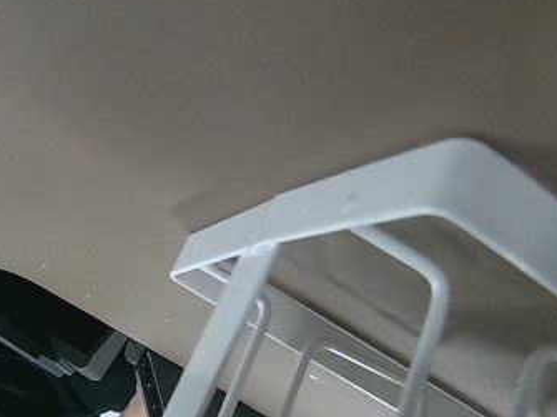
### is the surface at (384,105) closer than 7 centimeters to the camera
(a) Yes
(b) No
(b)

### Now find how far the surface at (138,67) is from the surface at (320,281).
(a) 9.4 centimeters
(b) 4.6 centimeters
(a)

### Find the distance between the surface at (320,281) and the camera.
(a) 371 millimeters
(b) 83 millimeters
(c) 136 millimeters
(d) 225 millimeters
(d)

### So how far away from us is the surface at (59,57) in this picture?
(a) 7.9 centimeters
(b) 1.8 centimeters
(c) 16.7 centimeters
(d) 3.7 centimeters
(c)

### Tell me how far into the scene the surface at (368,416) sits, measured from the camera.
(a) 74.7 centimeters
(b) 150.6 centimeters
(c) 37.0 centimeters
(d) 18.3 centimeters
(c)

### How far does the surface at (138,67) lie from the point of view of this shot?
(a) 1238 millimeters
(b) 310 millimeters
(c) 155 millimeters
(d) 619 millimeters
(c)

